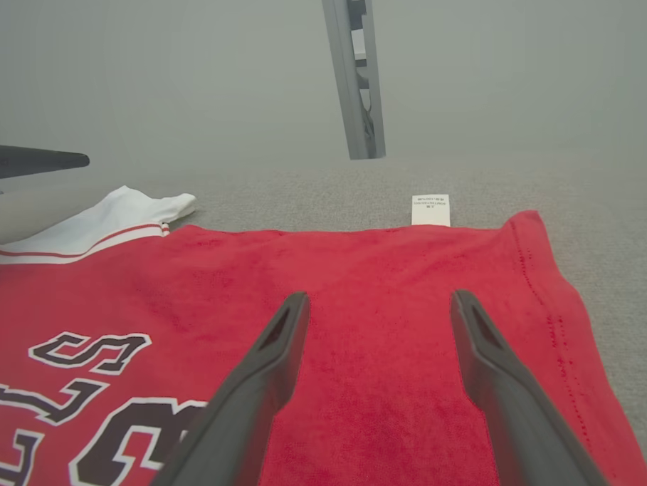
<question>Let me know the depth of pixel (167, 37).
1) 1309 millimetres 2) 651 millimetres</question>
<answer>2)</answer>
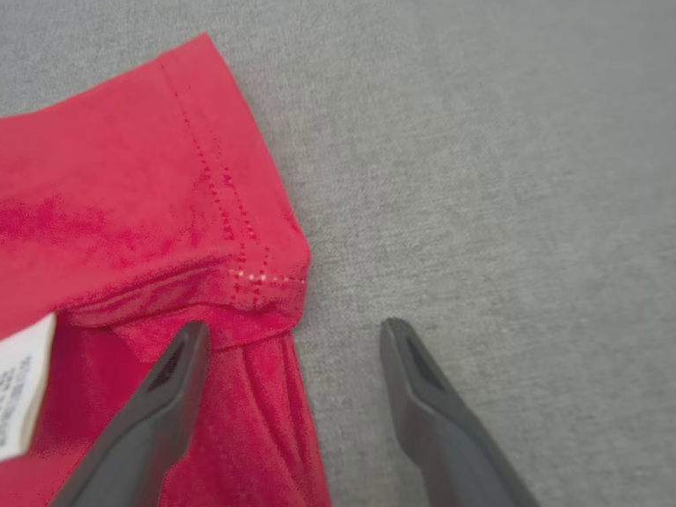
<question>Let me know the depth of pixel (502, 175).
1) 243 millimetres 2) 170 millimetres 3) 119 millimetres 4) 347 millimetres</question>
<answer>3)</answer>
